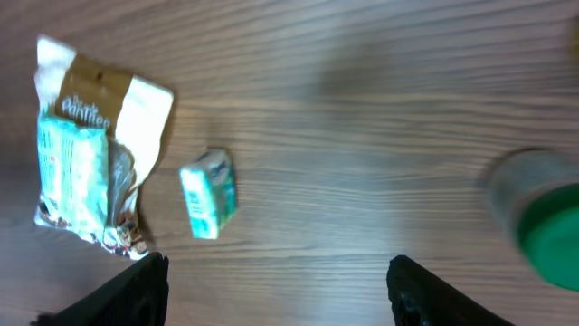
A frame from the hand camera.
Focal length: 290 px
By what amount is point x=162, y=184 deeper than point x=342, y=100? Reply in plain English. My estimate is 0.082 meters.
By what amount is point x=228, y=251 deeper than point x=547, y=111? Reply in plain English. My estimate is 0.133 meters.
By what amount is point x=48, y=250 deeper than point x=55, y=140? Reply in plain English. My estimate is 0.162 meters.
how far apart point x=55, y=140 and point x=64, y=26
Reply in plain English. Just about 0.111 meters.
